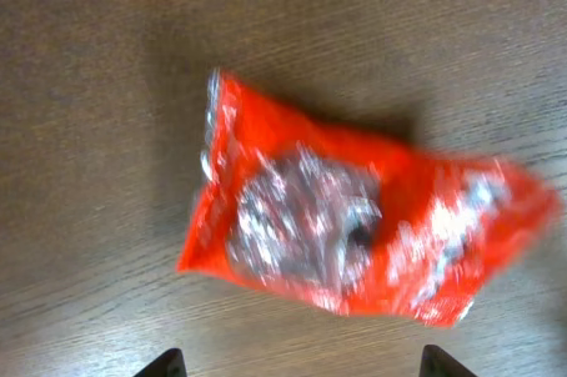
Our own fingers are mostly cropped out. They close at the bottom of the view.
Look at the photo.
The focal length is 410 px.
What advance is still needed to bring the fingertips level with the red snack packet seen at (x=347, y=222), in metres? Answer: 0.11 metres
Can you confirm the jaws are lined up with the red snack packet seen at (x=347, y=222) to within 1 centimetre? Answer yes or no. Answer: No
